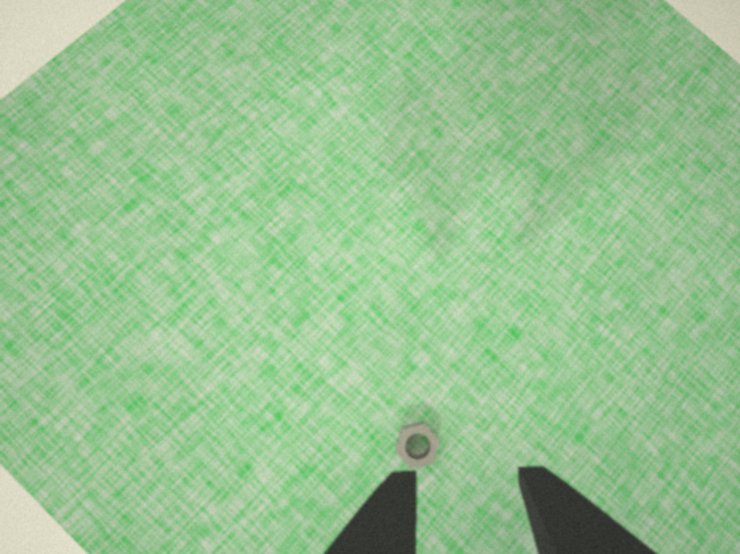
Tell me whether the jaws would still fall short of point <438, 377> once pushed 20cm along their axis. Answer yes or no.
No
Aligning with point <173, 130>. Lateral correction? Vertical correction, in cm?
left by 15.1; up by 12.3
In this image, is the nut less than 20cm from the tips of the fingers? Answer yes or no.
Yes
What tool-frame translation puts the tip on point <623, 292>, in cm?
right by 9.7; up by 3.6; forward by 11.7
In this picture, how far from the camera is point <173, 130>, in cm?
25.0
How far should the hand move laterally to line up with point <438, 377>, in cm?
left by 0.6
